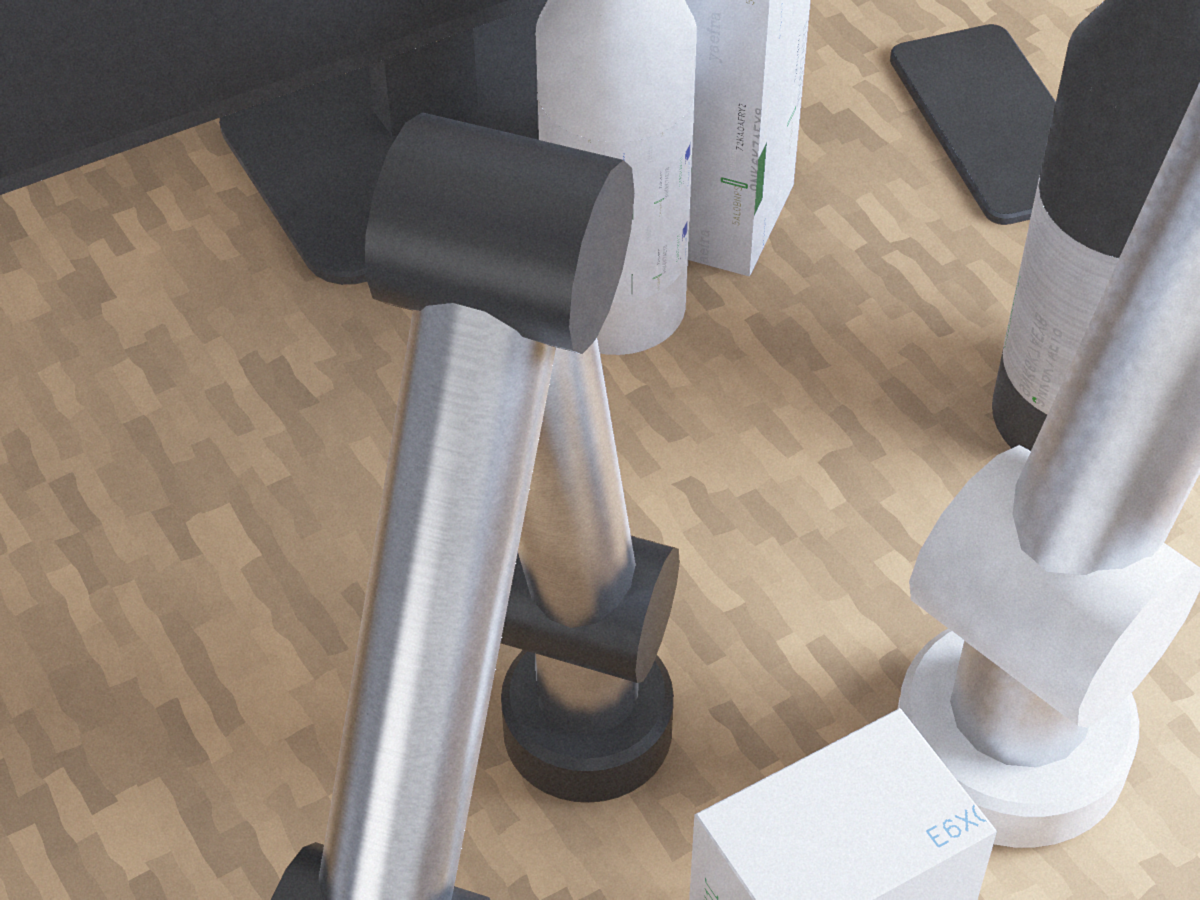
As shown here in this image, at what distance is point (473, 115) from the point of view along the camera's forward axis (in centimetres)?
122.2

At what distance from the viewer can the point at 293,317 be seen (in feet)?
3.723

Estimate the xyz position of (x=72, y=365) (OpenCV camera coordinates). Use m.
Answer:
(-0.278, -0.044, 1.113)

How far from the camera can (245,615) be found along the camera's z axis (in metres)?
1.011

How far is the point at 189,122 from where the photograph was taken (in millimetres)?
1117

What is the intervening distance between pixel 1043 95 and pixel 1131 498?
49.2 cm

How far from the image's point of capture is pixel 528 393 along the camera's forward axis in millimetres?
632

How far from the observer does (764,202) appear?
113.3 centimetres

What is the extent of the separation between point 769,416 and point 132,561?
32.8 centimetres

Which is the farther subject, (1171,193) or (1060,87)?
(1060,87)

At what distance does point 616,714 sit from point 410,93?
17.06 inches

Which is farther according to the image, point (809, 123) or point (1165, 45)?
point (809, 123)

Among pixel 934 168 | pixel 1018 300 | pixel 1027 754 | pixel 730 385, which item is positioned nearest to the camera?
pixel 1027 754

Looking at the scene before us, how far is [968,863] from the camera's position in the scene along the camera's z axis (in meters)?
0.768

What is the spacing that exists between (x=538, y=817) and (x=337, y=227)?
38.1 centimetres

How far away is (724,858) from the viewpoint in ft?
2.472

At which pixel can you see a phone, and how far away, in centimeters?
(982, 113), 122.5 centimeters

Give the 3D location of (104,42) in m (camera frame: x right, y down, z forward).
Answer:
(-0.247, -0.203, 1.054)
